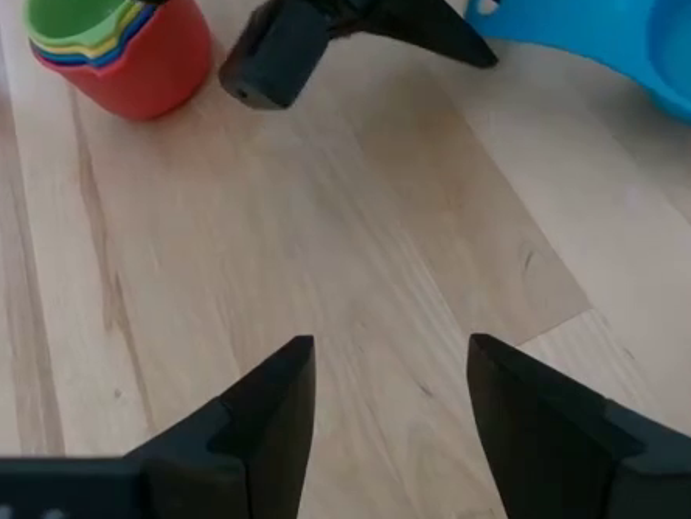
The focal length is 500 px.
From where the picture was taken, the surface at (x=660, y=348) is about 17.7 centimetres away.
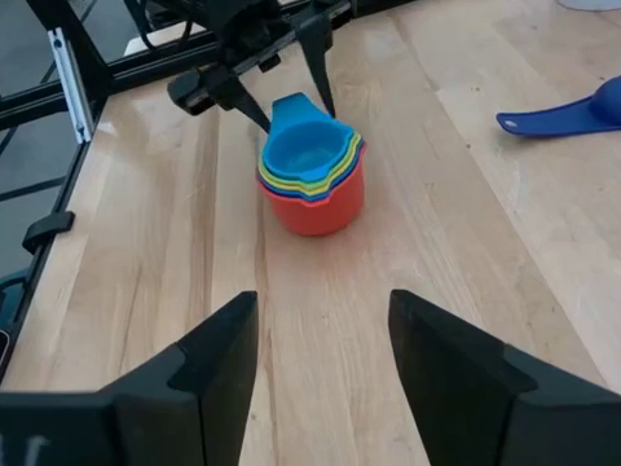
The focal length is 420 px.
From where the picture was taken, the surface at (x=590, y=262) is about 28.1 centimetres away.
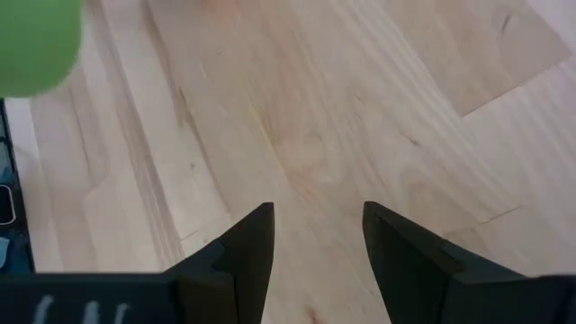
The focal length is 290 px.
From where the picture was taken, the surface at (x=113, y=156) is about 24.0 centimetres away.
